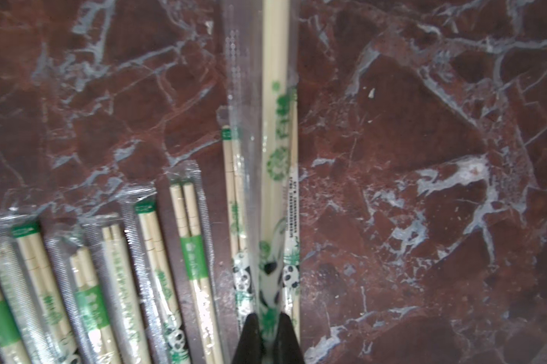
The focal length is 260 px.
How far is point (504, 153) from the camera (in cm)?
17.2
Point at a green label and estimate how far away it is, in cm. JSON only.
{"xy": [191, 245], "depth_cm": 15.7}
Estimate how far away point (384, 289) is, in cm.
18.1
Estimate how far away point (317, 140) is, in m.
0.159
